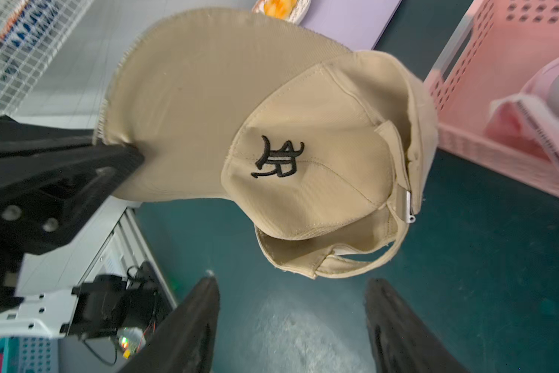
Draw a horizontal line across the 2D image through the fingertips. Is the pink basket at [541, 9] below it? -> no
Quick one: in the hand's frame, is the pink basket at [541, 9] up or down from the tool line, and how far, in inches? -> up by 3.7 in
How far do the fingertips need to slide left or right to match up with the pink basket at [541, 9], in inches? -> right by 12.6 in
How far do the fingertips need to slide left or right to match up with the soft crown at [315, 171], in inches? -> right by 0.9 in
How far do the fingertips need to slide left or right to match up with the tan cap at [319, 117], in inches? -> right by 0.9 in
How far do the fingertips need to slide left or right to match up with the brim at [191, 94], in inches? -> left by 2.3 in
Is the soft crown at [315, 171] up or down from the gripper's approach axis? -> down
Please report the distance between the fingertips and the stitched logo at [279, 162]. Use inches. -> 4.4 in
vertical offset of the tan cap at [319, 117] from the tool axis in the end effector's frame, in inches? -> up by 1.0 in
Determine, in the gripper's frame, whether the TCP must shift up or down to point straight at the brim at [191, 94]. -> up
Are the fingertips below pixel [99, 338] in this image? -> no
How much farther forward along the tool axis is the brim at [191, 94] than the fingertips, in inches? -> 3.5 in
